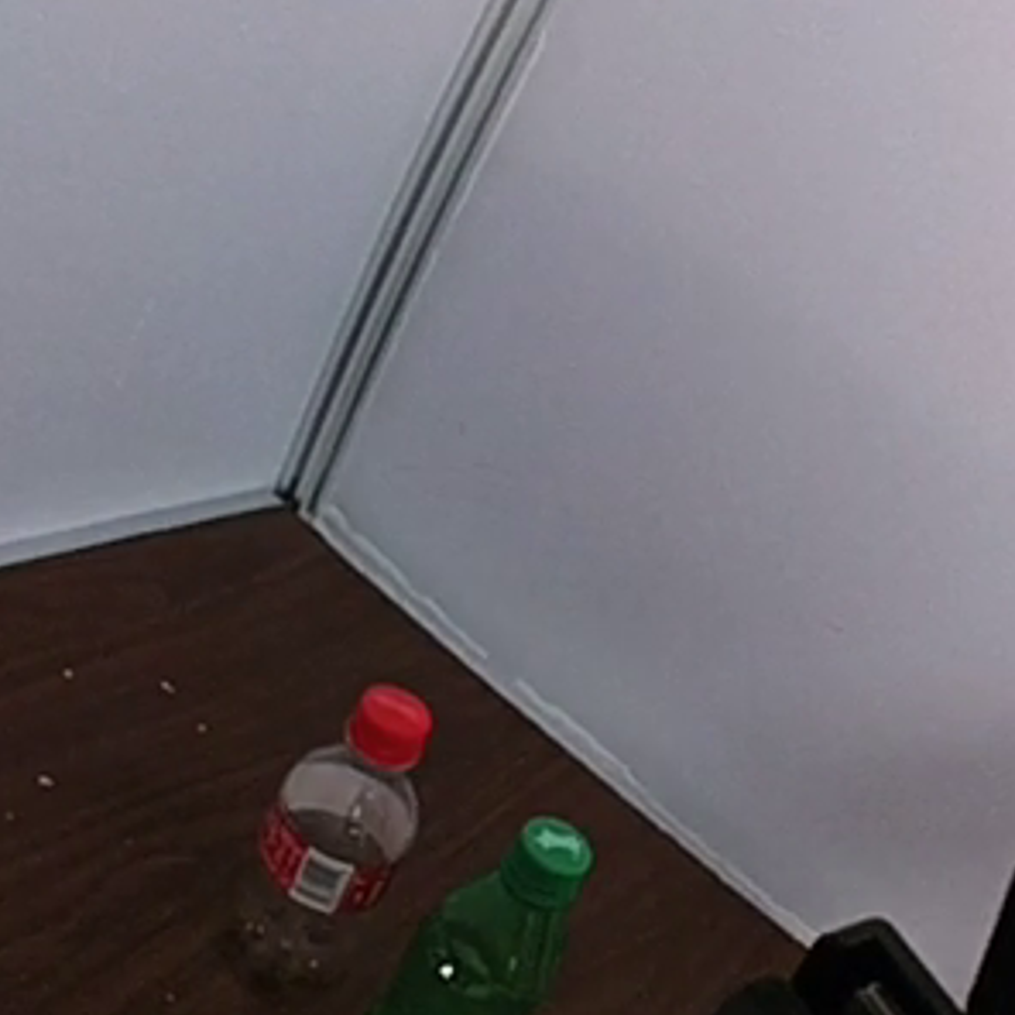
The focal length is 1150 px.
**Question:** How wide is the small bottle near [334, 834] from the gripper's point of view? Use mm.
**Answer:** 56 mm.

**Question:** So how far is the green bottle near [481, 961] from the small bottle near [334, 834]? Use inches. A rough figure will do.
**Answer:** 3 in.

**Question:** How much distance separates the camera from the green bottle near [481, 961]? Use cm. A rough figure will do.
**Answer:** 43 cm.

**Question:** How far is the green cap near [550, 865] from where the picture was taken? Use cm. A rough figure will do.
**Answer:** 42 cm.

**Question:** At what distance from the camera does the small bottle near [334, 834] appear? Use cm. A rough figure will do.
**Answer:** 46 cm.

